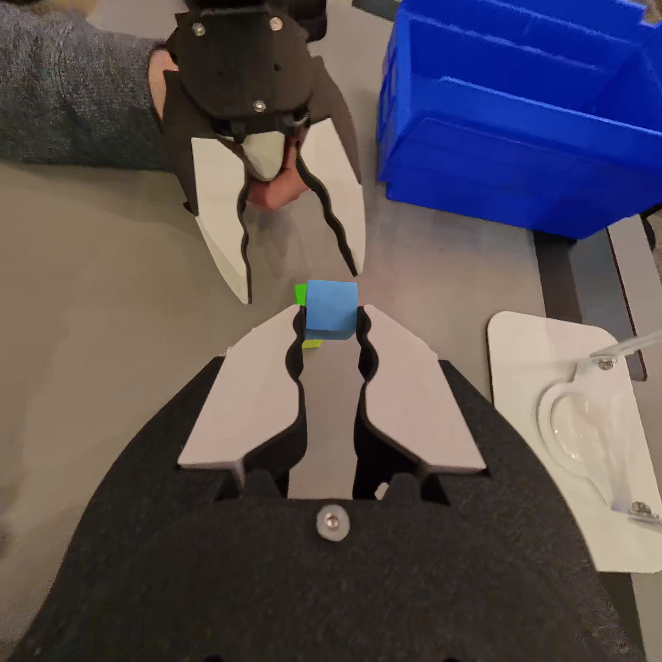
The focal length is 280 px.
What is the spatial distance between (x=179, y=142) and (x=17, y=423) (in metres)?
0.225

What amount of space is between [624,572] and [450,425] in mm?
336

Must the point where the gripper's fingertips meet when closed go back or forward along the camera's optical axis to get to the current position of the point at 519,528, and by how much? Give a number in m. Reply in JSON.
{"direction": "back", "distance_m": 0.091}

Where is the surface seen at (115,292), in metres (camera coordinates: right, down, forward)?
(-0.185, -0.033, 0.238)

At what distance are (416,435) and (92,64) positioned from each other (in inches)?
13.17

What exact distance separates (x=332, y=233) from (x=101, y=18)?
0.387 meters

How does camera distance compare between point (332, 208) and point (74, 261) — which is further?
point (74, 261)

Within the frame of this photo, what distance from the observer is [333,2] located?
43.1 cm

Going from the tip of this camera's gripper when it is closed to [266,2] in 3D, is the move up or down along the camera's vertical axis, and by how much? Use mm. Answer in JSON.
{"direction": "up", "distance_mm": 168}

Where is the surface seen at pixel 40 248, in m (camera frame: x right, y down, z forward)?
(-0.249, -0.071, 0.239)

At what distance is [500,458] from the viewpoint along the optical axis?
2.53 inches

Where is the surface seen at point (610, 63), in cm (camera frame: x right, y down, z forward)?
(34.0, -32.5, 33.8)

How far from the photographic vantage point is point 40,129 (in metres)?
0.231

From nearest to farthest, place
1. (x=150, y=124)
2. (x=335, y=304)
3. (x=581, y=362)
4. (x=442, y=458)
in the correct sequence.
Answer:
(x=442, y=458) → (x=335, y=304) → (x=150, y=124) → (x=581, y=362)

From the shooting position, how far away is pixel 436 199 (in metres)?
0.317

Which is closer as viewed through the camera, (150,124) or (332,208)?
(332,208)

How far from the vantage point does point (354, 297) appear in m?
0.138

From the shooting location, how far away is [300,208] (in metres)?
0.300

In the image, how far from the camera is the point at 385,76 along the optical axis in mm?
326

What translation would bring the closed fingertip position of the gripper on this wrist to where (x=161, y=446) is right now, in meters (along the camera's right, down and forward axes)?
(-0.040, 0.038, -0.078)

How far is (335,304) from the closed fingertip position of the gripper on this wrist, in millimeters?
8

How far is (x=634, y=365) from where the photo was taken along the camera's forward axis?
1.025 feet

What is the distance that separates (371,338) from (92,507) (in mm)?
84

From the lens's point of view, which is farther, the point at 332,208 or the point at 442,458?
the point at 332,208

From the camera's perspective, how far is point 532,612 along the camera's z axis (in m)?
0.040

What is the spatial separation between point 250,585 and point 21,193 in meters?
0.374

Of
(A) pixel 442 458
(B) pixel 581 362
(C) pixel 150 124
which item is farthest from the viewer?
(B) pixel 581 362
